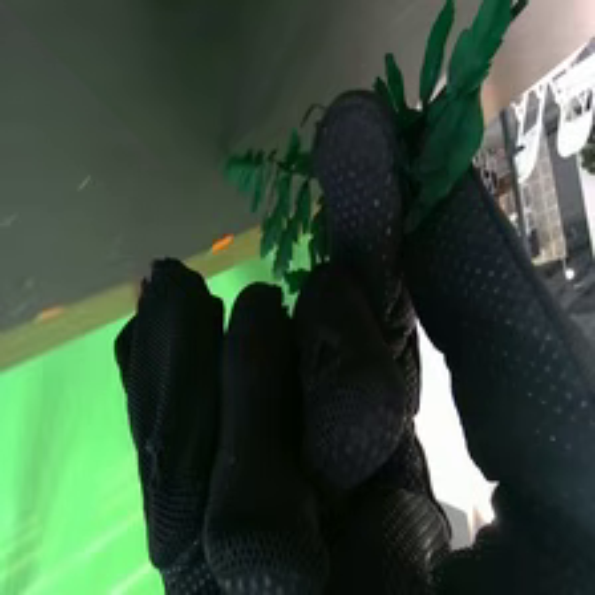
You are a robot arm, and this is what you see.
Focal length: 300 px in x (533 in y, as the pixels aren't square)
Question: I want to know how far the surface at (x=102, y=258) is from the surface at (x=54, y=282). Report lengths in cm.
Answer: 3.7

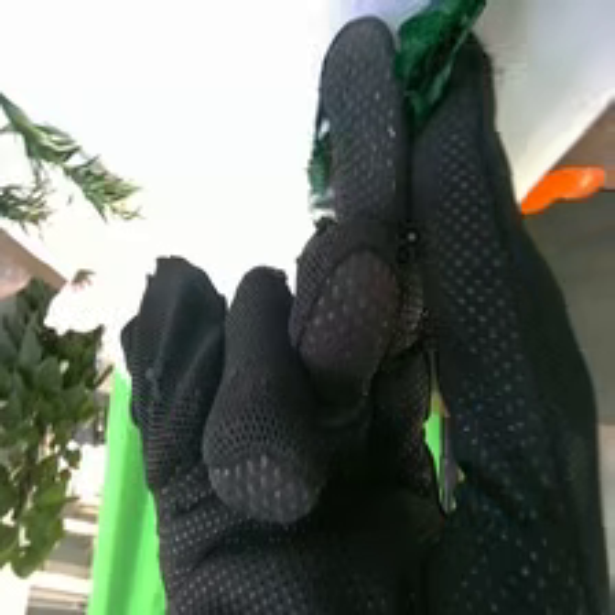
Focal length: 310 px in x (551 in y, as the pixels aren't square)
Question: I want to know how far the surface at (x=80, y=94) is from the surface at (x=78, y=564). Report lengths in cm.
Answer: 450.9

